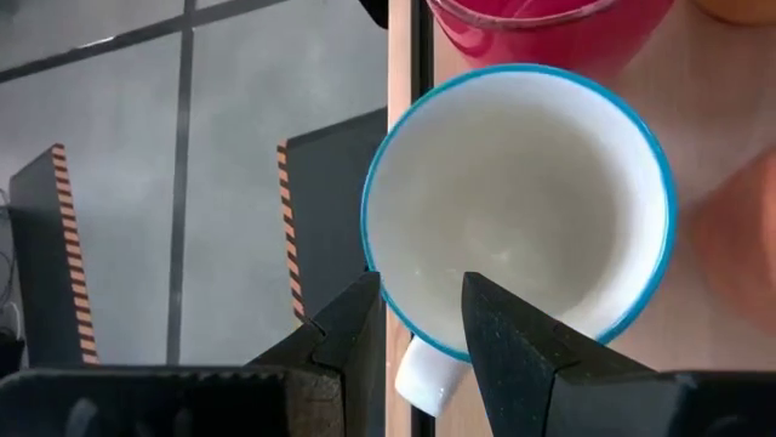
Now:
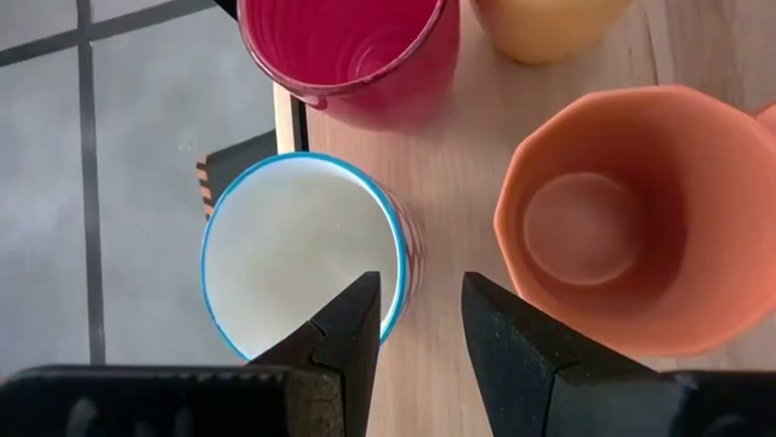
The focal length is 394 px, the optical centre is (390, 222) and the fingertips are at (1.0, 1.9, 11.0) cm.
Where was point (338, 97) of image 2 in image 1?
[519, 36]
